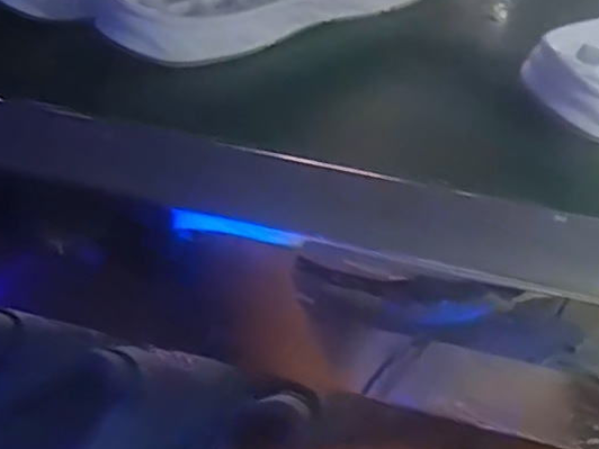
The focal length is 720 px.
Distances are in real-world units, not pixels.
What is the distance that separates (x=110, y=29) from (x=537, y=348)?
474mm

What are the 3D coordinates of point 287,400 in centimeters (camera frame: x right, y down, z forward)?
(-0.6, 12.7, 54.4)

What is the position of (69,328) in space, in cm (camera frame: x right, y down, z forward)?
(-18.4, 8.3, 62.9)

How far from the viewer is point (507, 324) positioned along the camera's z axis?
673 millimetres

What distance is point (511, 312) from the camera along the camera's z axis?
2.264ft

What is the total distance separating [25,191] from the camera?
1.032 meters

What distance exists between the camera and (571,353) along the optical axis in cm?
65.6

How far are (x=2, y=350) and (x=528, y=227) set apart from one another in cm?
42.9

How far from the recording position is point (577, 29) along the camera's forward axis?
36.8cm

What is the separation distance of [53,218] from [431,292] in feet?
2.045

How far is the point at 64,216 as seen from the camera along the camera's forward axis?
1096 millimetres

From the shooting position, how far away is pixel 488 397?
600 millimetres

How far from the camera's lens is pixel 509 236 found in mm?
584

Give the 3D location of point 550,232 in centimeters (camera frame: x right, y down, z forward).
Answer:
(20.3, 0.6, 56.4)

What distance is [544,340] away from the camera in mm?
668
